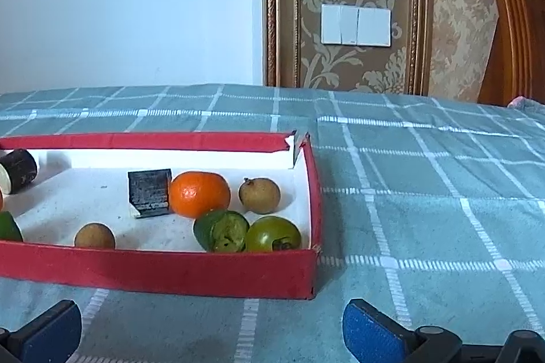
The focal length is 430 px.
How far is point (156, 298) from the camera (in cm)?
24.9
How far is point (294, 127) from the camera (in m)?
0.517
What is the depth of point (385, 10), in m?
0.866
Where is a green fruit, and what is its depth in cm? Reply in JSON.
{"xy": [273, 234], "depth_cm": 25.4}
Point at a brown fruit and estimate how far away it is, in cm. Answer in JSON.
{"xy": [259, 194], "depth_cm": 31.9}
